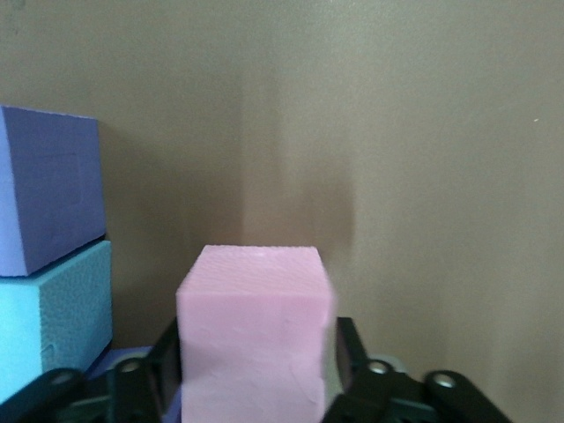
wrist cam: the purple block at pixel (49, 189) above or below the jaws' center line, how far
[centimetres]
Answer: 7 centimetres up
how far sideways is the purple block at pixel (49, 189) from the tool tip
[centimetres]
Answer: 8 centimetres left
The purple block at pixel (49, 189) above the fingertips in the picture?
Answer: yes
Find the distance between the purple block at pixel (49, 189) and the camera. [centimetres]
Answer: 13 centimetres
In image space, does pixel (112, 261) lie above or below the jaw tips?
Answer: above
